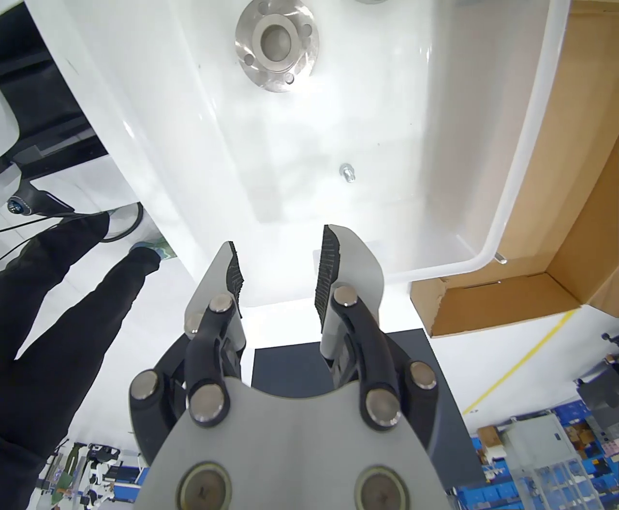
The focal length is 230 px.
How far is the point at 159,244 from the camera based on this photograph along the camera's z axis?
108.4 centimetres

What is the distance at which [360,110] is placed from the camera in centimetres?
18.3

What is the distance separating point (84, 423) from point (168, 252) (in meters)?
4.916

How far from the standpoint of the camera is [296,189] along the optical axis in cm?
22.7

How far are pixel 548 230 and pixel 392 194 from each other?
0.227m

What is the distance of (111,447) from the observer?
14.974ft

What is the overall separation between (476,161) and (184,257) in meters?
0.298

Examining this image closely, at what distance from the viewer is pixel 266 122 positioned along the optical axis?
0.189 metres

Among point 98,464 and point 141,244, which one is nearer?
point 141,244

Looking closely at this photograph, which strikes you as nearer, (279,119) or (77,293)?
(279,119)

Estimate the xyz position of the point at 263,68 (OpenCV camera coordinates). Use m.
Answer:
(-0.023, -0.122, 0.157)

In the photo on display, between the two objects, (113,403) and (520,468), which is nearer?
(113,403)

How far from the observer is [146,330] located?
1.639 m

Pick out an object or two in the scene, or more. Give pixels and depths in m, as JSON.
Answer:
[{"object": "small bolt", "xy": [347, 173], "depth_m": 0.208}, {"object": "flange", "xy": [277, 46], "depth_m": 0.145}]

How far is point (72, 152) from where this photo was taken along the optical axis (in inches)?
20.82

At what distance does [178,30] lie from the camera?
0.492 feet

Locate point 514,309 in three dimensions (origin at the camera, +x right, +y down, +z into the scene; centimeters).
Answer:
(28.4, 8.4, 28.5)

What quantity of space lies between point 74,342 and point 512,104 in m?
0.999
